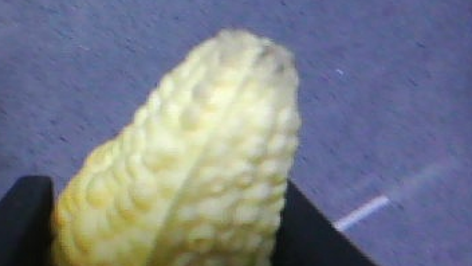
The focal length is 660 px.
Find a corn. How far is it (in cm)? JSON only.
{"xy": [166, 218], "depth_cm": 9.4}
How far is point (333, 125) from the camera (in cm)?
56.9
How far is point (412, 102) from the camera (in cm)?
60.7
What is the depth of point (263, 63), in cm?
10.1
